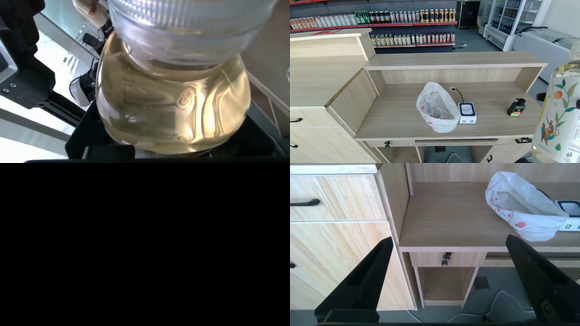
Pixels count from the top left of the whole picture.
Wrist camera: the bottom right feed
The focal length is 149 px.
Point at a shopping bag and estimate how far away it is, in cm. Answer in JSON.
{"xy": [521, 206], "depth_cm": 61.4}
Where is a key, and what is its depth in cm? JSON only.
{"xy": [446, 257], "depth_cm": 52.8}
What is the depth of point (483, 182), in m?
0.760
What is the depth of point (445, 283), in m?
1.005
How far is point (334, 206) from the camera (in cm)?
37.2
